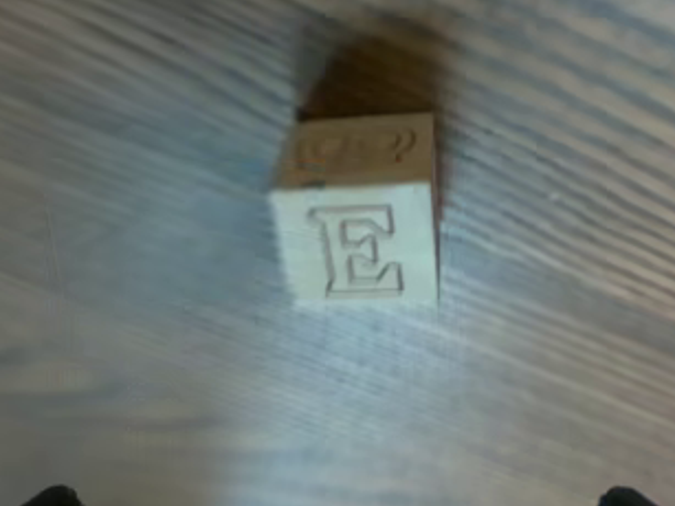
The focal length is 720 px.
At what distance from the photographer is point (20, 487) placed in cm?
25.1

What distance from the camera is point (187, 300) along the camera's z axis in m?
0.19

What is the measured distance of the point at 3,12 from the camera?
0.15 metres

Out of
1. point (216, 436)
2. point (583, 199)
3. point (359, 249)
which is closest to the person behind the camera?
point (359, 249)

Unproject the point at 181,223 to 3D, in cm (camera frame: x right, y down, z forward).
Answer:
(-3.8, -0.7, 17.6)

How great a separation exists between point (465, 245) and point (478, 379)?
0.04 metres

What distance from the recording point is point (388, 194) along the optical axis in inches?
5.03

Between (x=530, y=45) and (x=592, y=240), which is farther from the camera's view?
(x=592, y=240)

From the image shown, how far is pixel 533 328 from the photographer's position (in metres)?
0.18

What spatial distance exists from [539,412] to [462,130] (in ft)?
0.29

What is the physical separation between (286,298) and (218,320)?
0.02m

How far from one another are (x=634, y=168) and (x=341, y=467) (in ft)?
0.41

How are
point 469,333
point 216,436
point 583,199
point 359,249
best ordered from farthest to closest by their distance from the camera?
point 216,436 > point 469,333 > point 583,199 > point 359,249

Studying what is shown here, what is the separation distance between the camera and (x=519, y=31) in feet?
0.45

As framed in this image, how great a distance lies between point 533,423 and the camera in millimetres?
200

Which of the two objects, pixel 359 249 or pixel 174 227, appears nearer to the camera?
pixel 359 249

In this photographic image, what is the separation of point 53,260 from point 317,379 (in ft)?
0.26

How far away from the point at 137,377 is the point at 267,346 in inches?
1.72

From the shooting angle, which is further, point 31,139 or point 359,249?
point 31,139

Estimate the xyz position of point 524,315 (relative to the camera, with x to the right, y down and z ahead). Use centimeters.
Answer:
(4.6, 1.6, 17.8)

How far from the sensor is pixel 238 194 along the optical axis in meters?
0.17

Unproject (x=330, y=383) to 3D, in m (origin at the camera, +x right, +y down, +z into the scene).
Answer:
(-0.002, 0.037, 0.200)

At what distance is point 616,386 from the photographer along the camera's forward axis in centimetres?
18.8
